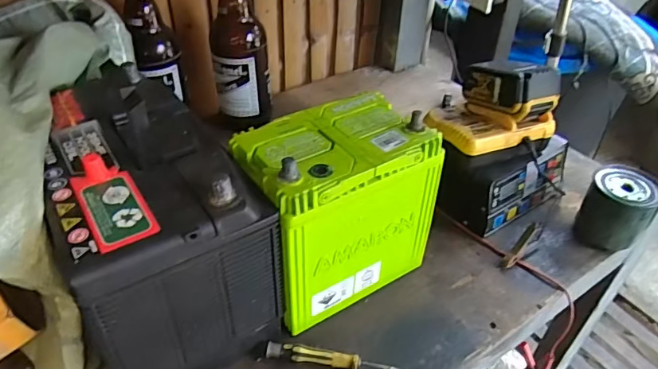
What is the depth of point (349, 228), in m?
0.486
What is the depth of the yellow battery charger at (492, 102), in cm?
62.3
